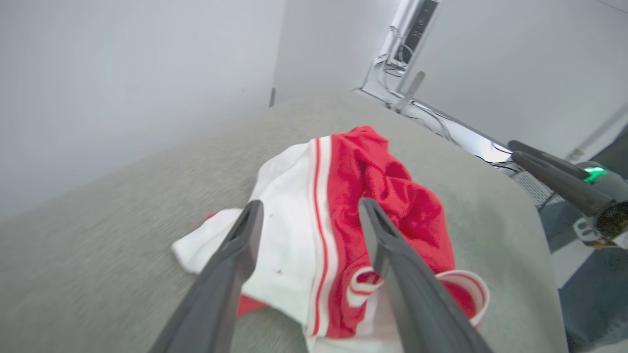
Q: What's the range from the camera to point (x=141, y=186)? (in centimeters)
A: 24.4 cm
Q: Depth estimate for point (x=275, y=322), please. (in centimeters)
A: 17.5 cm
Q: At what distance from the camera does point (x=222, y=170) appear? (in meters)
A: 0.284 m
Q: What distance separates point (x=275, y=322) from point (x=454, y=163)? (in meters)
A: 0.396 m
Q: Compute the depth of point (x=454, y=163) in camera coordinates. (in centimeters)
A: 43.0 cm
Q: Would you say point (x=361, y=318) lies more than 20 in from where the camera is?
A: No
